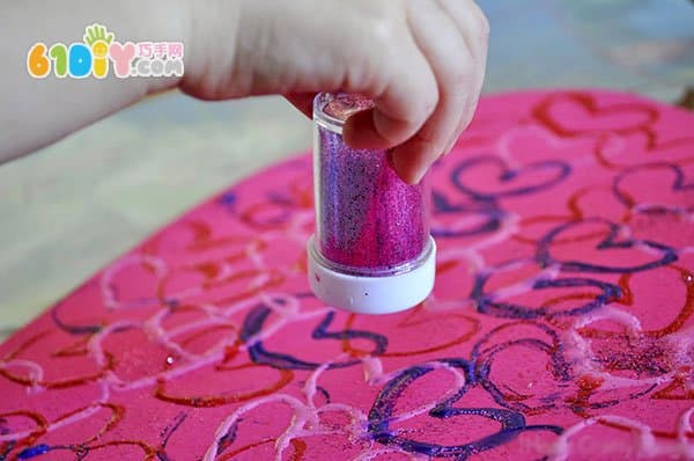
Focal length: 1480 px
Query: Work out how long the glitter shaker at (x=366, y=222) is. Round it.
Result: 0.06 m
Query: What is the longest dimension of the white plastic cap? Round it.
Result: 0.03 m
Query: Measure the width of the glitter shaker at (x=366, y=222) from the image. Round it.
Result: 0.03 m
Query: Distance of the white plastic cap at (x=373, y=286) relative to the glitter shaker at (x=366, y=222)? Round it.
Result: 0.02 m
